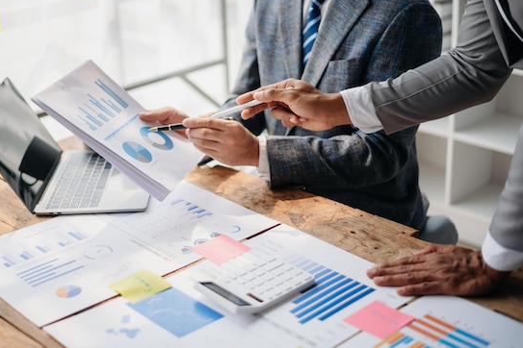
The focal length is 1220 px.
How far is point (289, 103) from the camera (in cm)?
178.4
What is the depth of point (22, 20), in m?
2.292
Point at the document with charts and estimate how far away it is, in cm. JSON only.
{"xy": [103, 250], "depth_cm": 163.7}
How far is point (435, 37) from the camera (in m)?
1.863
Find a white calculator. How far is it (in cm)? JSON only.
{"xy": [252, 282], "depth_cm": 152.9}
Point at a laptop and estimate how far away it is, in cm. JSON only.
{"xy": [47, 162], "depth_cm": 187.9}
